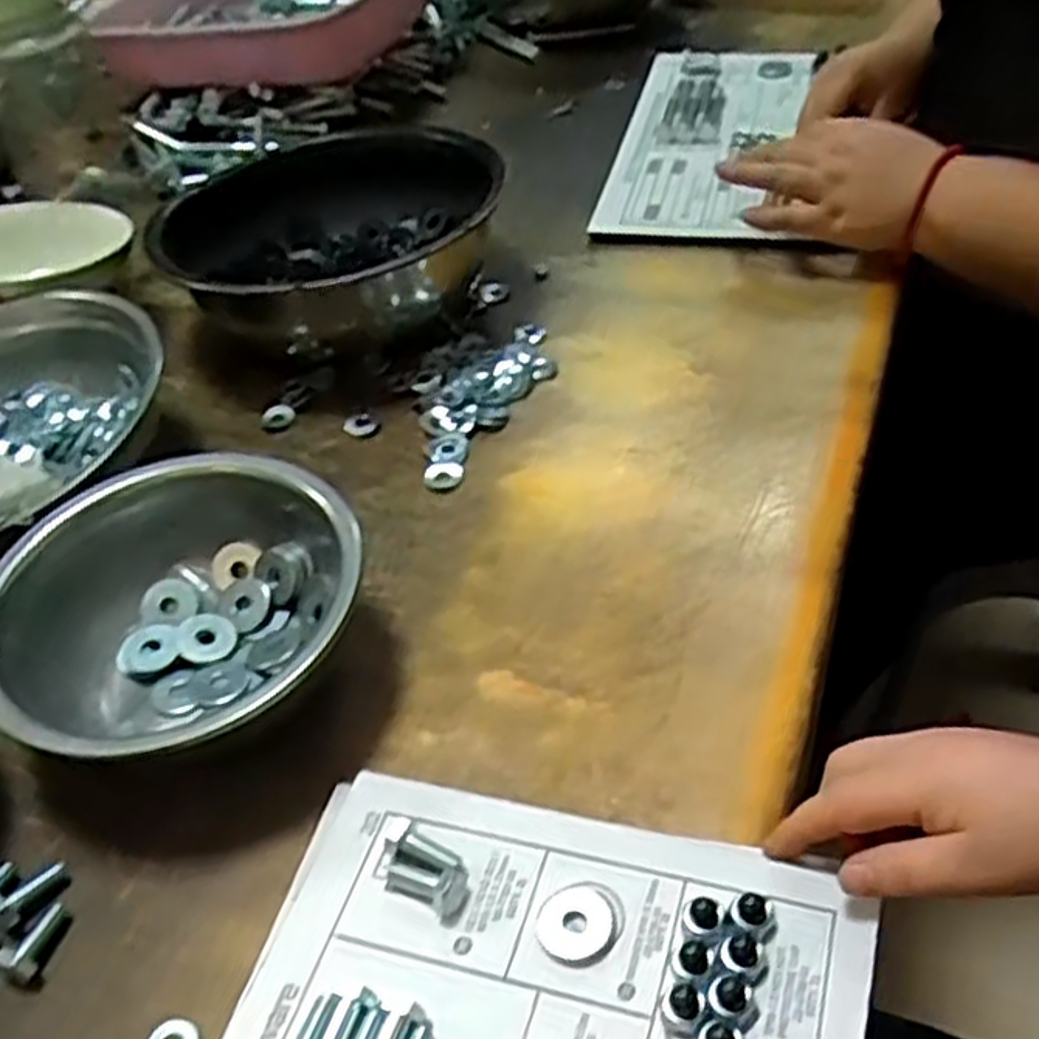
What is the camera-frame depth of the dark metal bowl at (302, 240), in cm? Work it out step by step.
Edge pixels: (150, 261), (502, 158)
Real size across the view ≈ 25.4 cm
Apparent size = √((502 - 150)² + (261 - 158)²) = 367 px
Focal length ≈ 990 px
Distance from the camera = focal length × real size / apparent size = 990 × 25.4 / 367 = 68.5 cm
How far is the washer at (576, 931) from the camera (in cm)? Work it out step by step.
Edge pixels: (534, 926), (618, 926)
Real size across the view ≈ 3.3 cm
Apparent size = 618 - 534 = 84 px
Distance from the camera = focal length × real size / apparent size = 990 × 3.3 / 84 = 38.9 cm
